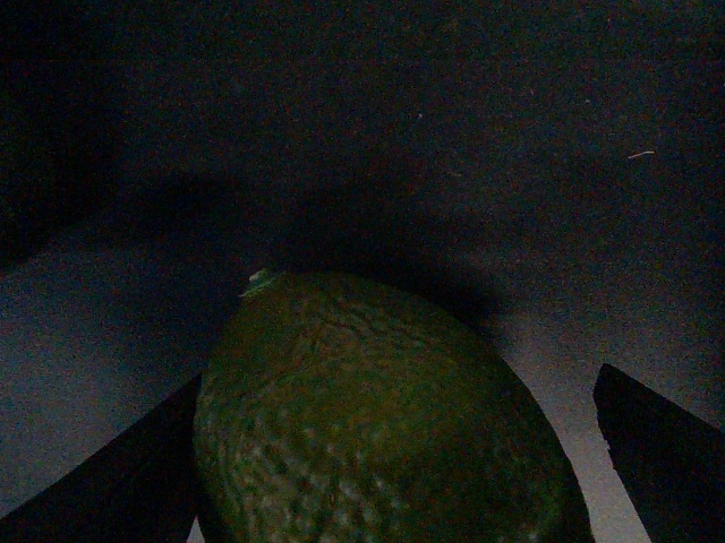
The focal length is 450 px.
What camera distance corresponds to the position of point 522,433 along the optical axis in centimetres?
7.0

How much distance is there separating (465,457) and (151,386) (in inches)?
3.51

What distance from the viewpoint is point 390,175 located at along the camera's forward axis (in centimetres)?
11.5

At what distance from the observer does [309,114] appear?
115mm

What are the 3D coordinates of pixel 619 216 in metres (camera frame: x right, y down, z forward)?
(0.066, -0.015, 0.115)

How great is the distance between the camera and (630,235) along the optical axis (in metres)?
0.115

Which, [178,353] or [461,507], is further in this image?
[178,353]

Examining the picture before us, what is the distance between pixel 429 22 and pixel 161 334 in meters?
0.106

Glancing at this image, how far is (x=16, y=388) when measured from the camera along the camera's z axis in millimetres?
119

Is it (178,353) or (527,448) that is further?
(178,353)

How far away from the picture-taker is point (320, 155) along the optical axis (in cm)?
11.6

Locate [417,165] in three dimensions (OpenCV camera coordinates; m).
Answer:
(0.014, -0.028, 0.115)

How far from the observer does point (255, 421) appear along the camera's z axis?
6.9cm

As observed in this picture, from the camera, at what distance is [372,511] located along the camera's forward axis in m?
0.060

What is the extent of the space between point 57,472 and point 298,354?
0.310 ft
